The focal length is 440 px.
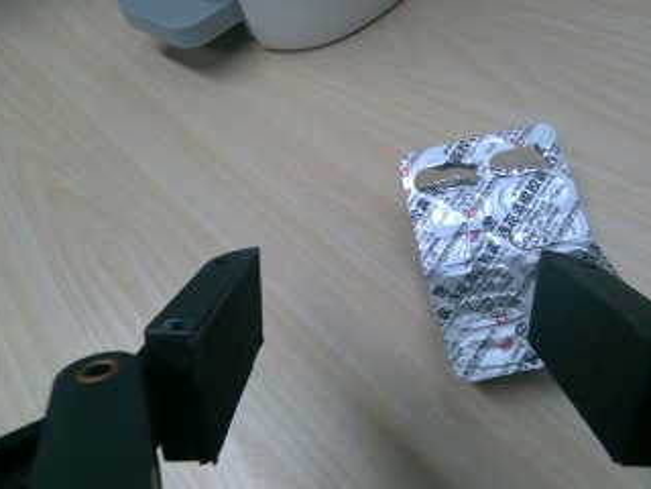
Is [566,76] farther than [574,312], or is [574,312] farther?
[566,76]

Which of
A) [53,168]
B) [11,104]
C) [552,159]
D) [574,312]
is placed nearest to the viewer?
[574,312]

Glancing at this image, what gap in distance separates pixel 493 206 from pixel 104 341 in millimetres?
149

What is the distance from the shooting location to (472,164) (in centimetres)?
15.4

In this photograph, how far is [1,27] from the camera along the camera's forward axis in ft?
1.05

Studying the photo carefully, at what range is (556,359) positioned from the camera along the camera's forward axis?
0.09 metres

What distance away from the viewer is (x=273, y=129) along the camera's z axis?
0.21 metres

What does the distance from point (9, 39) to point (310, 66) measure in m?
0.22

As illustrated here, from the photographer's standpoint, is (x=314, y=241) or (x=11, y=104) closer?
(x=314, y=241)

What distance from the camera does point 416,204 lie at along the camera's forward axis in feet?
0.51

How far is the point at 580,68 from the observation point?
191 millimetres

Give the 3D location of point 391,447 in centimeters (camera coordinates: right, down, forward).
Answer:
(2.0, 6.0, 12.9)

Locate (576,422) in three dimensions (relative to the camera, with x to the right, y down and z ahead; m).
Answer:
(0.072, 0.051, 0.121)

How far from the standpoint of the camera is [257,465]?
0.443 feet

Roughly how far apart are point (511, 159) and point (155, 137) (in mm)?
168

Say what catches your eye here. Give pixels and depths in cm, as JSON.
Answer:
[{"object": "pack", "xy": [491, 245], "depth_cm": 14.4}]

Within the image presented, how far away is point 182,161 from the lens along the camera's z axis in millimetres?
212

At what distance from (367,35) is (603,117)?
124 millimetres
